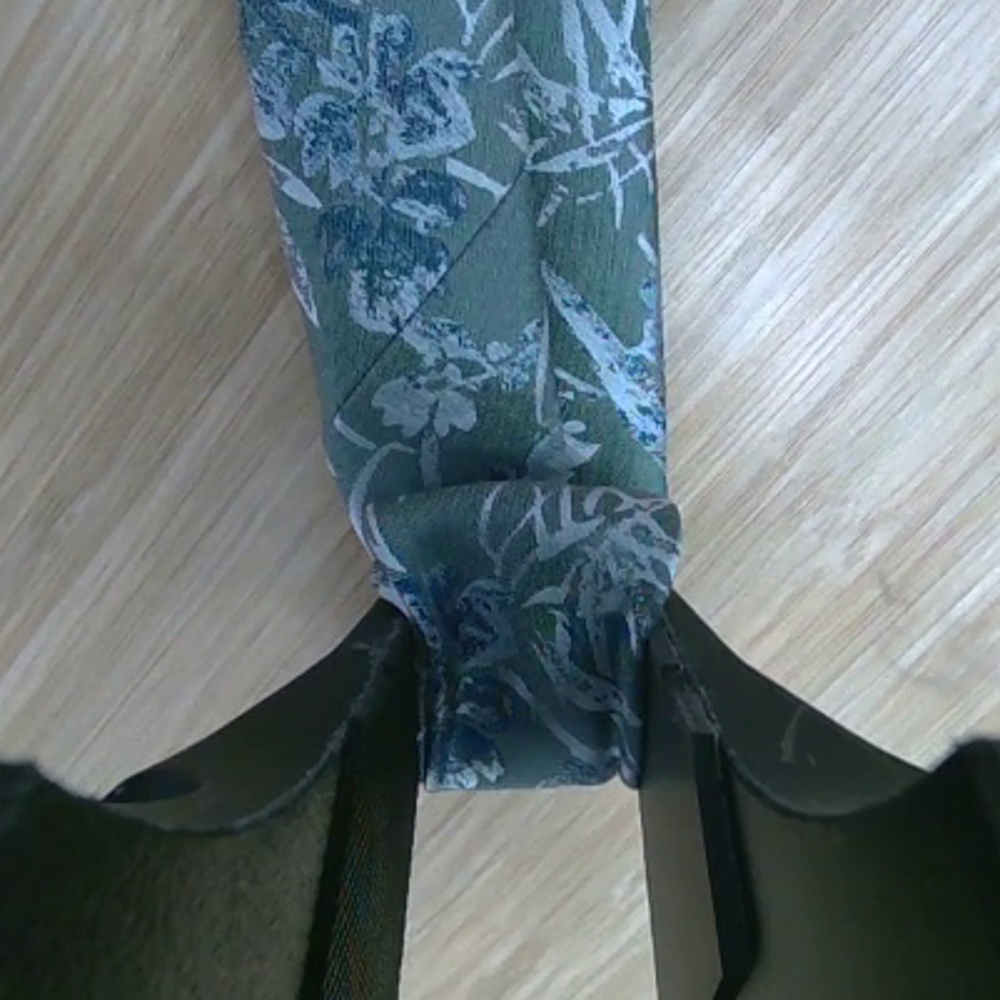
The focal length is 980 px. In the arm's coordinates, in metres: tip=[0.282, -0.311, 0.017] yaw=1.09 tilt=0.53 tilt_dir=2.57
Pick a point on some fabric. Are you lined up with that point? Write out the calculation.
Fabric: at (442, 8)
Going straight down, the gripper lands at: (536, 581)
Offset right in the image ≈ -0.012 m
Offset up in the image ≈ 0.079 m
Image right, in the arm's axes = (cos(yaw), sin(yaw)) = (cos(1.09), sin(1.09)) = (0.462, 0.887)
Image up, in the arm's axes = (-sin(yaw), cos(yaw)) = (-0.887, 0.462)
Move = offset right * image right + offset up * image up = -0.012 * (0.462, 0.887) + 0.079 * (-0.887, 0.462) = (-0.076, 0.026) m
Goal = tip + move = (0.282, -0.311) + (-0.076, 0.026) = (0.206, -0.285) m
Length of the move = sqrt((-0.076)^2 + 0.026^2) = 0.080 m
Lined up (within 0.02 m)? 0.080 >= 0.02, so no
